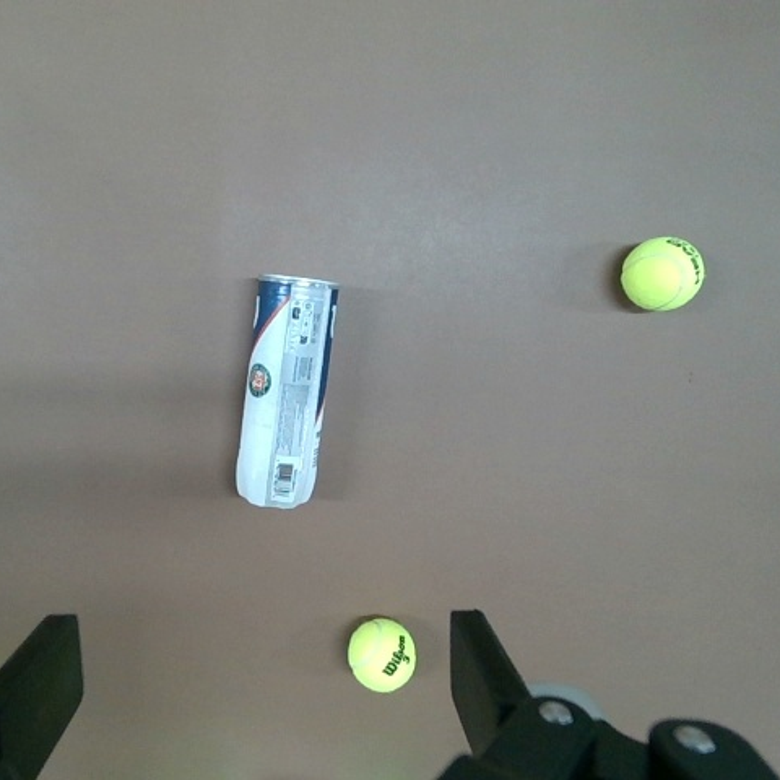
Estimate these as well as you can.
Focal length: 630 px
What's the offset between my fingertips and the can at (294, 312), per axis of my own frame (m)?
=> 0.004 metres to the right / 0.084 metres up / 0.392 metres forward
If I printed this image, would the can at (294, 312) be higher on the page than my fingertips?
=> yes
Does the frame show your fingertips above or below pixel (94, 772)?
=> above
